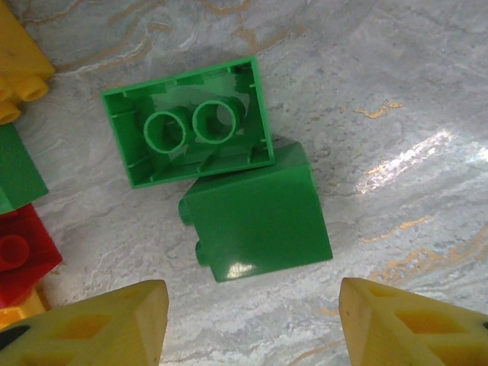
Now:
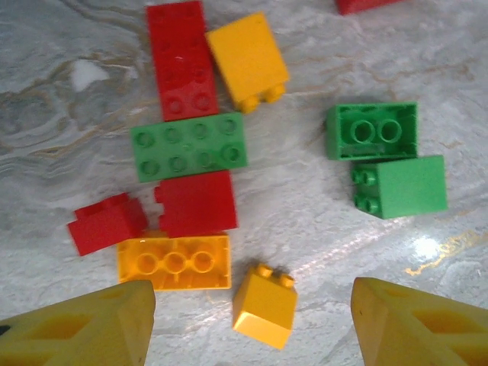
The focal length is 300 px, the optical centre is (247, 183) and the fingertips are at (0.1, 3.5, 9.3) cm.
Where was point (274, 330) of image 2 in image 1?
out of view
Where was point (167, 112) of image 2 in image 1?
out of view
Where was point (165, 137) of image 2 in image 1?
out of view
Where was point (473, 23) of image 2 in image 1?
out of view
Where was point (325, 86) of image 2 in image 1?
[126, 45]
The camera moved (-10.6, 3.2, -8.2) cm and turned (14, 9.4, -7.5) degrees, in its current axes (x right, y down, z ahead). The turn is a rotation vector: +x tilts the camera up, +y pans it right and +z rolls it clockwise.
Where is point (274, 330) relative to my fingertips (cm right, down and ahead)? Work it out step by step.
Same point in image 1: out of view, so can't triangulate
Estimated depth ≈ 16.7 cm
Right of the camera = (x - centre x) * depth / focal length = (274 - 247) * 16.7 / 300 = 1.5 cm
Down from the camera = (y - centre y) * depth / focal length = (330 - 183) * 16.7 / 300 = 8.2 cm
Offset = (right, down, depth) - fingertips = (1.5, 8.2, 16.7) - (0.1, 3.5, 9.3) = (1.4, 4.7, 7.4) cm
Between the fingers? no
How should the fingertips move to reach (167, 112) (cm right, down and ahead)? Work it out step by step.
Same point in image 1: out of view, so can't triangulate
Estimated depth ≈ 16.7 cm
Right of the camera = (x - centre x) * depth / focal length = (167 - 247) * 16.7 / 300 = -4.5 cm
Down from the camera = (y - centre y) * depth / focal length = (112 - 183) * 16.7 / 300 = -4.0 cm
Offset = (right, down, depth) - fingertips = (-4.5, -4.0, 16.7) - (0.1, 3.5, 9.3) = (-4.6, -7.5, 7.4) cm
Between the fingers? no
